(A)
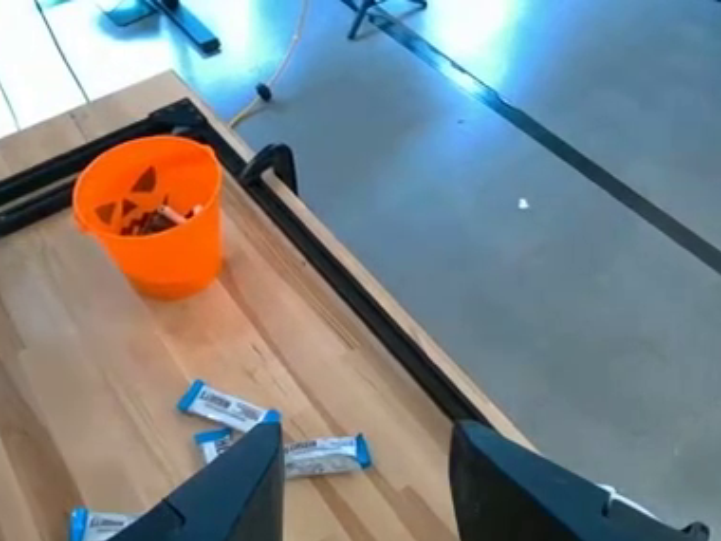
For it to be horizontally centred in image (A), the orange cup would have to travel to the right.
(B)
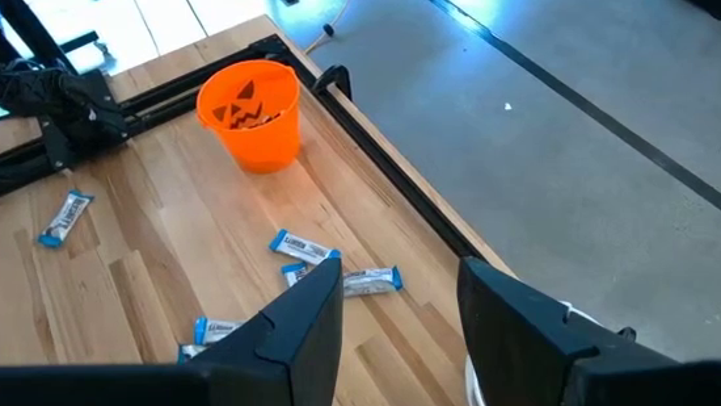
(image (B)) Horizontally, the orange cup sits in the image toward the left.
